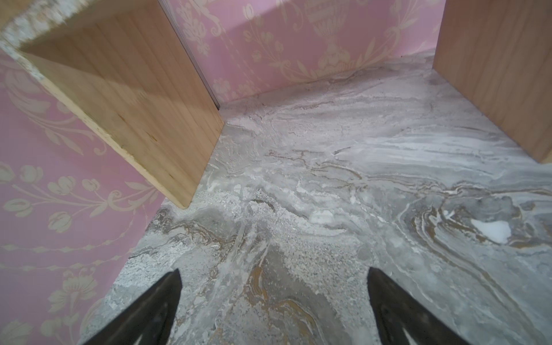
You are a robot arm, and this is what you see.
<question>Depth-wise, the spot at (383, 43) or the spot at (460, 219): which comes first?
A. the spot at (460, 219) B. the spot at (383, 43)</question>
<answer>A</answer>
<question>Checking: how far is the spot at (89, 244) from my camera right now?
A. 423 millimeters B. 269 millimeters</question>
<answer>B</answer>
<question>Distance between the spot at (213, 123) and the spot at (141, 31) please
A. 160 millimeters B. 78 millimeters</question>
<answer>A</answer>
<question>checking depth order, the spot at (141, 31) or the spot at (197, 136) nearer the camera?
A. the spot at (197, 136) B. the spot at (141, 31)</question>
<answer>B</answer>
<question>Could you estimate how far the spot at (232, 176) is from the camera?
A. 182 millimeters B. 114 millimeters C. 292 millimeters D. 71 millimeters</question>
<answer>C</answer>
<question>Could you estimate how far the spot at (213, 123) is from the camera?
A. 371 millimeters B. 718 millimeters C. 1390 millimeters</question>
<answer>A</answer>
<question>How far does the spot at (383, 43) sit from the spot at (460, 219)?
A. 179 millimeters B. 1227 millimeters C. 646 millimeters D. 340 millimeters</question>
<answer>D</answer>
